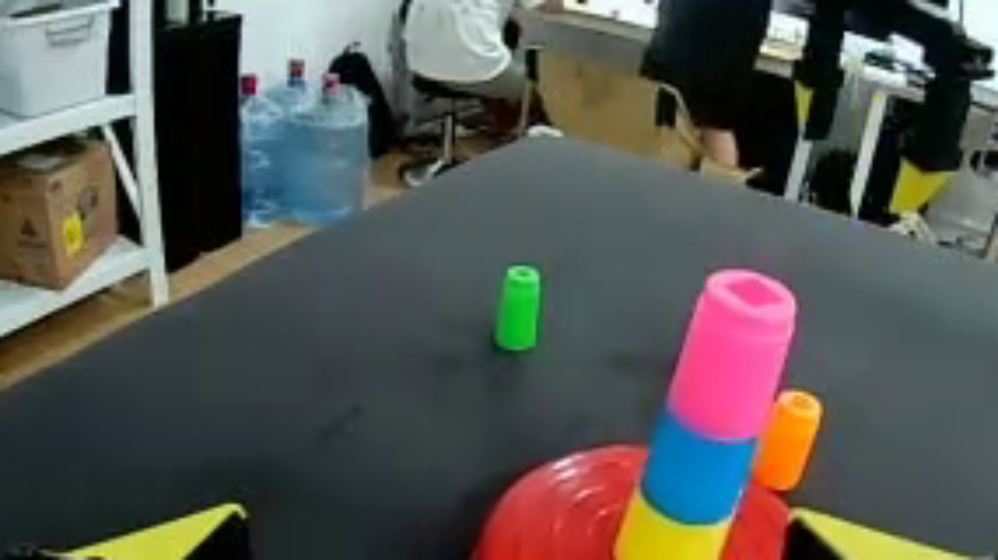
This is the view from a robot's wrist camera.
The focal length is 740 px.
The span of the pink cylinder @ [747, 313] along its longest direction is 6.1 cm.
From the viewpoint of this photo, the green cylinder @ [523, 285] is 49.2 cm away.
